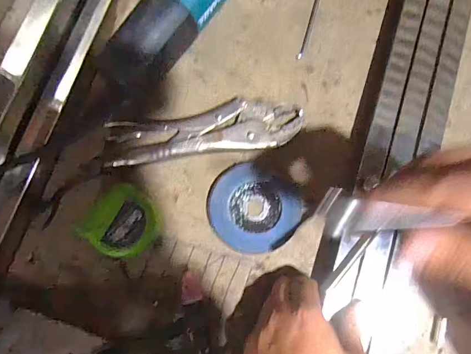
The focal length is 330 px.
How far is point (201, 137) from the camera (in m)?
0.352
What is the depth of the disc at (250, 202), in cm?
36.0
